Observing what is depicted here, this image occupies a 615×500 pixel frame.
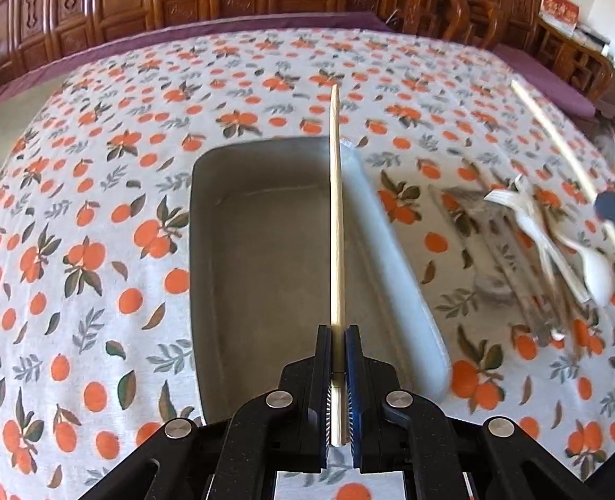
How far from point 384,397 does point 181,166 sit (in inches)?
11.43

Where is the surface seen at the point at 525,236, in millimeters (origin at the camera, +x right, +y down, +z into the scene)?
(211, -14, 267)

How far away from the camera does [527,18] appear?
101.7 centimetres

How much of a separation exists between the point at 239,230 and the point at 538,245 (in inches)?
10.47

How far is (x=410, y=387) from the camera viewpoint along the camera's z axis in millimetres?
188

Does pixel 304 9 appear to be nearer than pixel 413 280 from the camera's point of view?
No

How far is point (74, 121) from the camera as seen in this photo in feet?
1.181

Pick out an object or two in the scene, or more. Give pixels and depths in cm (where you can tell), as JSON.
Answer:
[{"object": "pale wooden chopstick", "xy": [335, 212]}, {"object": "orange-print cloth", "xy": [74, 222], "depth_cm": 25.5}, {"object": "grey rectangular tray", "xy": [255, 276], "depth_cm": 23.0}]

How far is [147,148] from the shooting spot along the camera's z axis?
1.037 ft

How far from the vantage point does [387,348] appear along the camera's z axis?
0.670 ft

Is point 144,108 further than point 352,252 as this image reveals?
Yes

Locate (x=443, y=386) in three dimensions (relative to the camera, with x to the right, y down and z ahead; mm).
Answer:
(66, 68, 142)

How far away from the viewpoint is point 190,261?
17.4 centimetres

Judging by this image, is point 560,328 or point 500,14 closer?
point 560,328

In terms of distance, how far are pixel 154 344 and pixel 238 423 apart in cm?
15.7

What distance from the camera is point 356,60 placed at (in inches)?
18.55

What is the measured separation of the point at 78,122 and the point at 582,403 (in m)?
0.657

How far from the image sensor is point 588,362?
0.626ft
